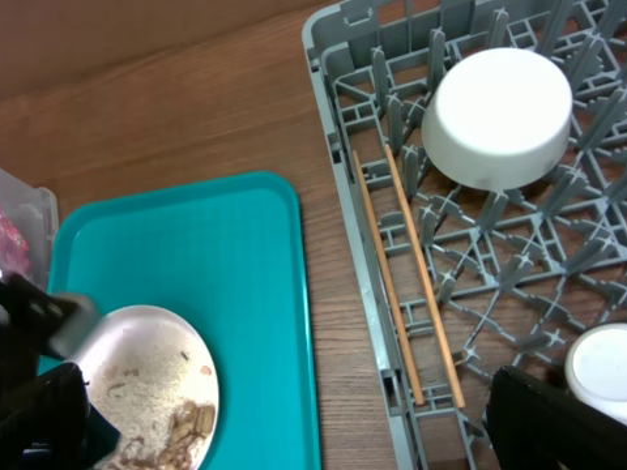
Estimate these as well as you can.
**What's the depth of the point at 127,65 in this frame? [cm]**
Approx. 58.2 cm

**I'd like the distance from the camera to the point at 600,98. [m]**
Approx. 0.393 m

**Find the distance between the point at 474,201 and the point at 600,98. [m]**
Approx. 0.142 m

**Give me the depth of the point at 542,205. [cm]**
Approx. 37.4 cm

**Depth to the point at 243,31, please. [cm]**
Approx. 55.1 cm

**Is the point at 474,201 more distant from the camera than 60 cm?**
Nope

